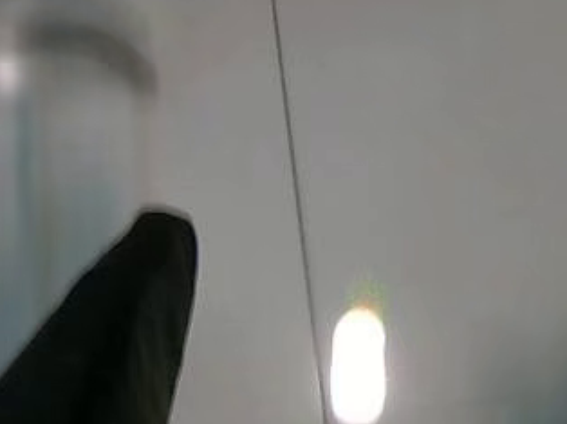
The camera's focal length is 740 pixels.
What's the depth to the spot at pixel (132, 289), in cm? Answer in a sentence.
The estimated depth of the spot at pixel (132, 289) from the camera is 8.3 centimetres.
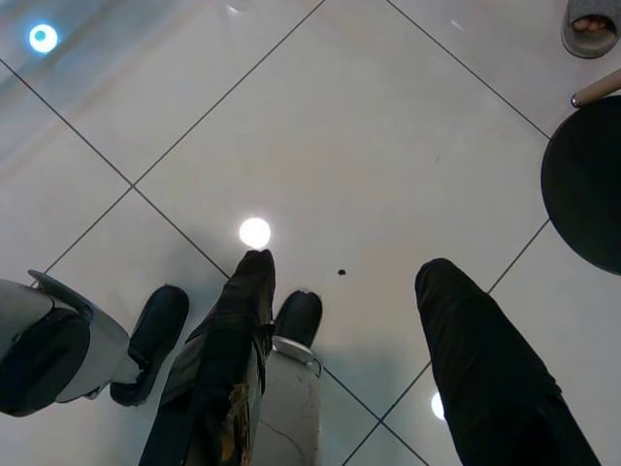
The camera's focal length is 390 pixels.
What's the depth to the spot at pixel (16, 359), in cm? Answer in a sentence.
The estimated depth of the spot at pixel (16, 359) from the camera is 28.7 centimetres.
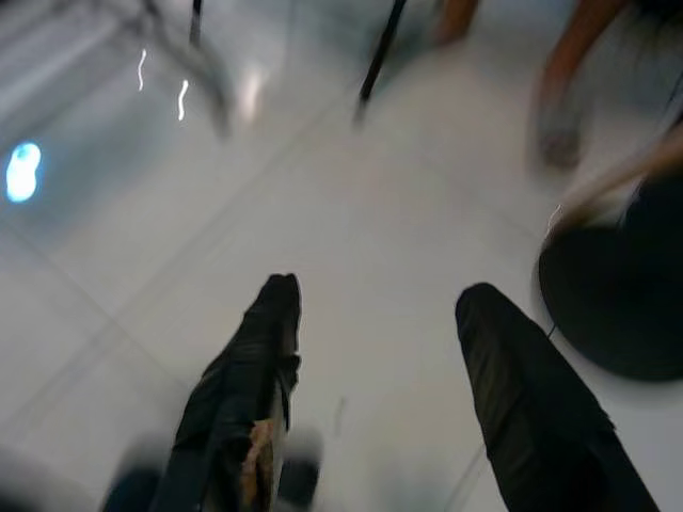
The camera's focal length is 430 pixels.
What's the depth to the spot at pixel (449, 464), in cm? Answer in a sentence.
The estimated depth of the spot at pixel (449, 464) from the camera is 65.0 centimetres.
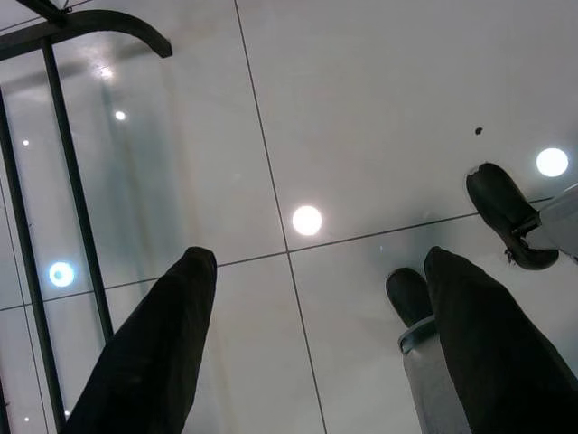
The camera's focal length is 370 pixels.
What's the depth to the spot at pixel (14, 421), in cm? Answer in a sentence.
The estimated depth of the spot at pixel (14, 421) from the camera is 72.1 centimetres.
